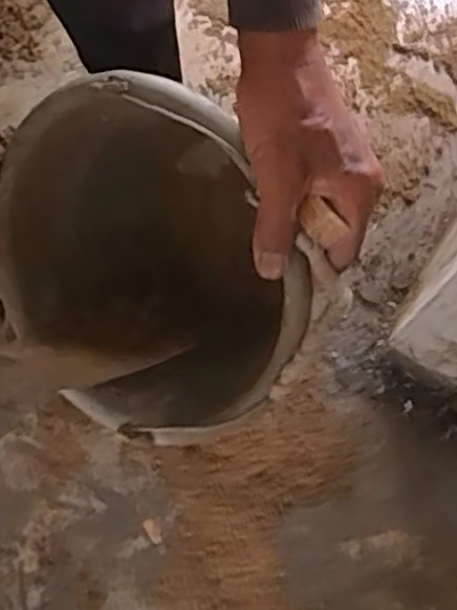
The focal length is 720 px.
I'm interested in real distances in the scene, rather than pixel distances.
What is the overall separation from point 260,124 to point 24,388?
608mm

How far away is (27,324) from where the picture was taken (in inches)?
21.24

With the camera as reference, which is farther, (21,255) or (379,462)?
(379,462)

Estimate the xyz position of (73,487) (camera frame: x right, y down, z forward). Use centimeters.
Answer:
(-17.4, 20.3, 85.8)

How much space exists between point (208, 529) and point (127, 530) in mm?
90

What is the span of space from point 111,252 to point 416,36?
2.146ft

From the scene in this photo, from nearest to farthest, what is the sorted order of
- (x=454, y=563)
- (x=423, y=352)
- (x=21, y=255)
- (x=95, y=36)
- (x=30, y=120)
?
(x=30, y=120)
(x=21, y=255)
(x=95, y=36)
(x=423, y=352)
(x=454, y=563)

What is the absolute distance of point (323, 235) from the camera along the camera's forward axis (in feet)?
1.249

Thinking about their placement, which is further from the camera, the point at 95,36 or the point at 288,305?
the point at 95,36

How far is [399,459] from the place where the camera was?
0.865 meters

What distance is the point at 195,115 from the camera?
41.0 cm

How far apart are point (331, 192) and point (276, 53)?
0.257ft

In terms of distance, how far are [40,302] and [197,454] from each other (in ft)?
1.250

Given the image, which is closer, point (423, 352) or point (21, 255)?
point (21, 255)

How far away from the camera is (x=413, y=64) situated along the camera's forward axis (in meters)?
0.999

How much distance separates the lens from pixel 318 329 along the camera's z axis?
420 millimetres

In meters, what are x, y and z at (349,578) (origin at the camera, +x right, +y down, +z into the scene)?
(0.134, 0.296, 0.831)

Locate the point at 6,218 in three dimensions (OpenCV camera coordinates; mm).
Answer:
(-162, -65, 530)

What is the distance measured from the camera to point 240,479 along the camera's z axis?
85.9cm

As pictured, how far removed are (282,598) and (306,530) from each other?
7.3 cm

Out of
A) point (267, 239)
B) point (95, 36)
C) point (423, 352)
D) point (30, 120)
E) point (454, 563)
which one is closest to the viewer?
point (267, 239)

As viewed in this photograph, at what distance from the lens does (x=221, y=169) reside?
621mm

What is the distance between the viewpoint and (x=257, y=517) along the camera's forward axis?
847mm
